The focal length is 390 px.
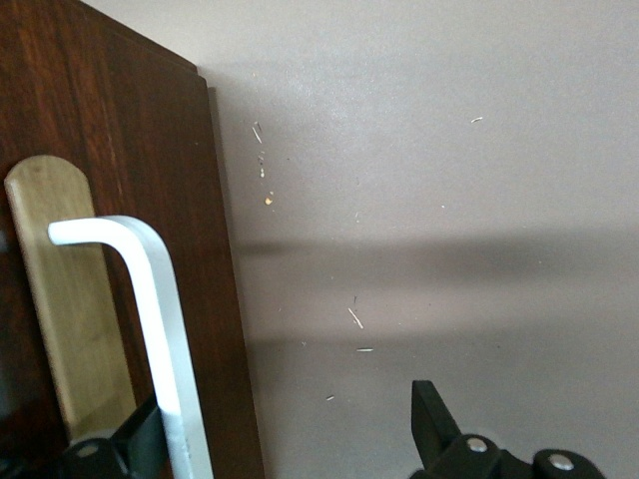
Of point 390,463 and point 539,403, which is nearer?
point 539,403

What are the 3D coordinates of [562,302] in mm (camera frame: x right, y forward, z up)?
(150, 240, -37)

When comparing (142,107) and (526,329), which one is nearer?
(142,107)

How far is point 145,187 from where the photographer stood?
0.582 feet

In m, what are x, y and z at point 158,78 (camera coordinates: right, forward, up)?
(-0.084, 0.196, 0.084)

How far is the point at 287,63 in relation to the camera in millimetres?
244

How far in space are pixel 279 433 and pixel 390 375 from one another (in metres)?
0.10

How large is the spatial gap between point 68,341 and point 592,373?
287 mm

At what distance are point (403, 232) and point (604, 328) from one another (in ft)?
0.45

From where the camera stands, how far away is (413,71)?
231 millimetres

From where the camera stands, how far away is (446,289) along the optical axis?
9.93 inches

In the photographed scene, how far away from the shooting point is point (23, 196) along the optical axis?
11.8 cm

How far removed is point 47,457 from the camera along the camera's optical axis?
118 mm

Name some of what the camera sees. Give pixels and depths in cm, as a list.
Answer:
- pale wooden backplate (65,320): 12.5 cm

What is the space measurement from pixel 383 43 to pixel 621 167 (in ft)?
0.51

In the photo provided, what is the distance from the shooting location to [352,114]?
0.24 meters

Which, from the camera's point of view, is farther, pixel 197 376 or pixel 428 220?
pixel 428 220

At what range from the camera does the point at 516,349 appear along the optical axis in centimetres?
25.1
